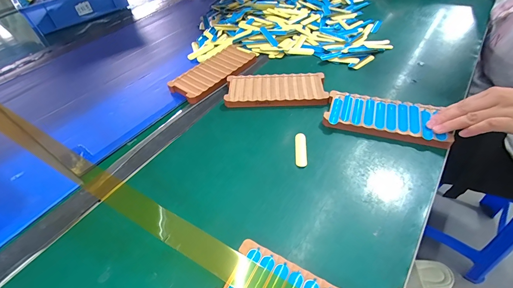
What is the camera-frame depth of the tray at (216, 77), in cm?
52.5
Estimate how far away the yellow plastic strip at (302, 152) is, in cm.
39.0
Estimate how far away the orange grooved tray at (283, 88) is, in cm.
47.5
